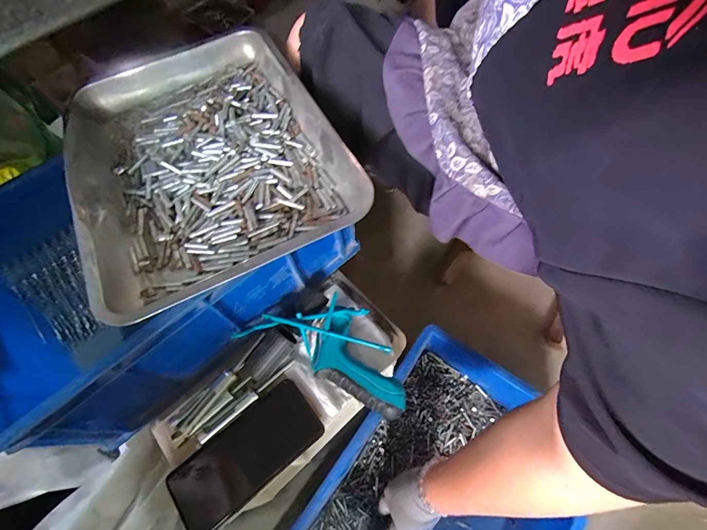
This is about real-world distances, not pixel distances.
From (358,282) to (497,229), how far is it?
1.578 ft

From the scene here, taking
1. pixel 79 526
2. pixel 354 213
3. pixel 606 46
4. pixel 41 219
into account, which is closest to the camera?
pixel 606 46

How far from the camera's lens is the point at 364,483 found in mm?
557

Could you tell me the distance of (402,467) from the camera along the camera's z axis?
22.50 inches

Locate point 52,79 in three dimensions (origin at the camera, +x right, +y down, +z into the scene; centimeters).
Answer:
(-52.6, -32.4, 59.5)

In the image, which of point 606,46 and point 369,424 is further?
point 369,424

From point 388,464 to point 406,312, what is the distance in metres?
0.301

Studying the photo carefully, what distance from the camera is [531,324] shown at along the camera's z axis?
69.8 cm

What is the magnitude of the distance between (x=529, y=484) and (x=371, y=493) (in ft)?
1.136

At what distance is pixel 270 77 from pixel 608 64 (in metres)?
0.397

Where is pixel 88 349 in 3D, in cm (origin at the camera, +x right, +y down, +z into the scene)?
(-34.6, 11.0, 44.5)

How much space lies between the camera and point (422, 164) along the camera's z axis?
0.373 m

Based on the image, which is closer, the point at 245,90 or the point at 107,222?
the point at 107,222

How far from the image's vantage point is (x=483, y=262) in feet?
2.475

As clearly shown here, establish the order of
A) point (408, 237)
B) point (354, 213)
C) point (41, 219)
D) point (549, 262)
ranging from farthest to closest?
point (408, 237) → point (41, 219) → point (354, 213) → point (549, 262)

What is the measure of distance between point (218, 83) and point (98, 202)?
21.4 cm

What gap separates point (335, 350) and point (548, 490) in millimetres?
235

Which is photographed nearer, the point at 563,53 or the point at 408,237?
the point at 563,53

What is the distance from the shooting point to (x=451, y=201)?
33.3 centimetres

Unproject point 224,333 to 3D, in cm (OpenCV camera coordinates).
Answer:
(-15.2, 8.0, 40.0)

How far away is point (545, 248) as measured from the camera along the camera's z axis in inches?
7.07

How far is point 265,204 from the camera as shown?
0.346m

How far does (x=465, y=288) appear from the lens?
29.47 inches
